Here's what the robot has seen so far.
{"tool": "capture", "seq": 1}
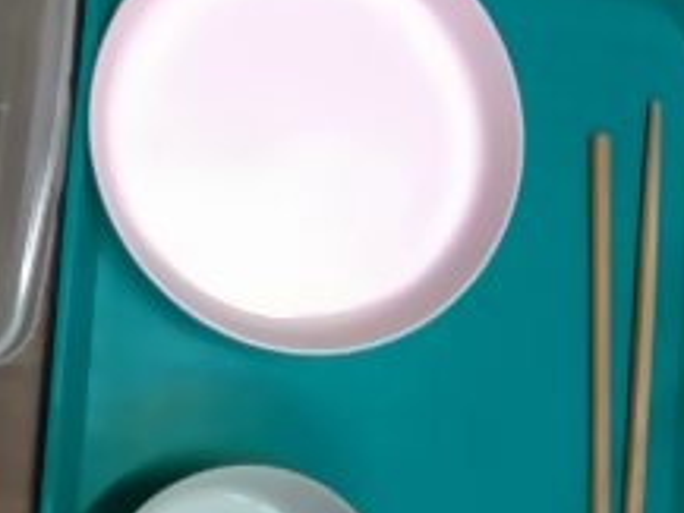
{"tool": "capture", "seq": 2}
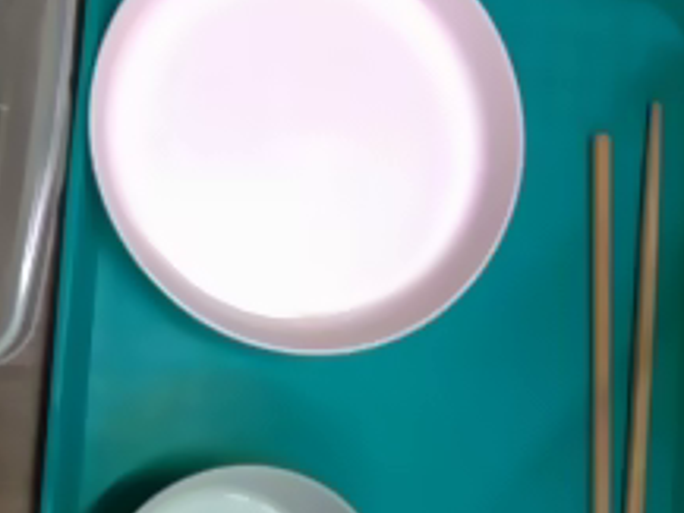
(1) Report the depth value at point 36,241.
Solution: 37.6 cm
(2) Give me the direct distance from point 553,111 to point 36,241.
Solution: 24.9 cm
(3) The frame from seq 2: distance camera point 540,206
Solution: 49.6 cm
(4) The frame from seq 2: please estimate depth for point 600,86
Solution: 51.4 cm
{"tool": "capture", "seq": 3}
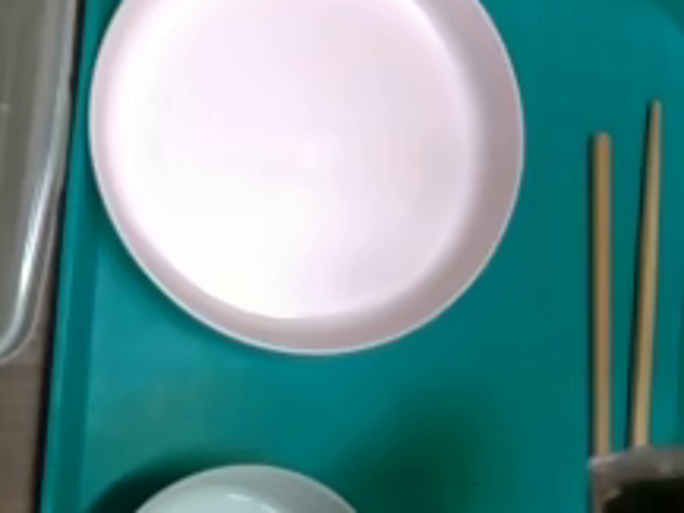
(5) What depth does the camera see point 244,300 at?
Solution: 43.6 cm
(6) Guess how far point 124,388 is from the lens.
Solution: 41.5 cm
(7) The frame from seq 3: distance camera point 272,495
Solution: 42.8 cm
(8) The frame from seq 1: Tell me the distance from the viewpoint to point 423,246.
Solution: 47.0 cm
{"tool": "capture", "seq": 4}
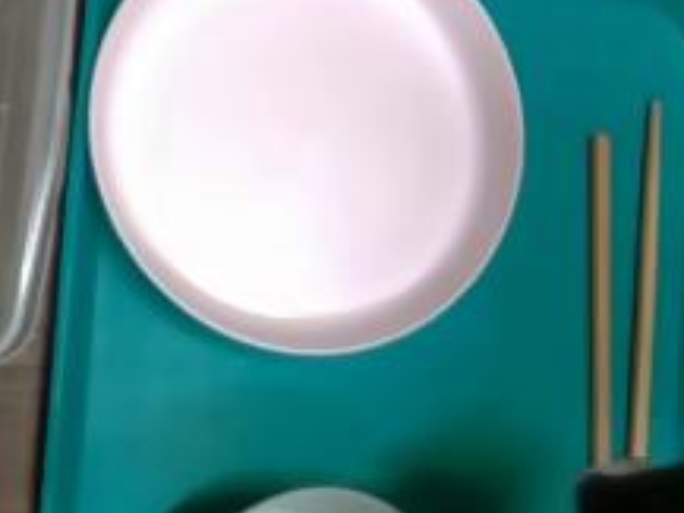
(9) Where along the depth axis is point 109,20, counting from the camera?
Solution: 42.7 cm
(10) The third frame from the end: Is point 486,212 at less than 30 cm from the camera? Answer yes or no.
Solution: No
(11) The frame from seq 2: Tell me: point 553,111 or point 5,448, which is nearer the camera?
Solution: Point 5,448
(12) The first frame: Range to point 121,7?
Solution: 41.3 cm
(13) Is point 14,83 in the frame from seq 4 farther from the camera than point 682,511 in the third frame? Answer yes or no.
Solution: Yes
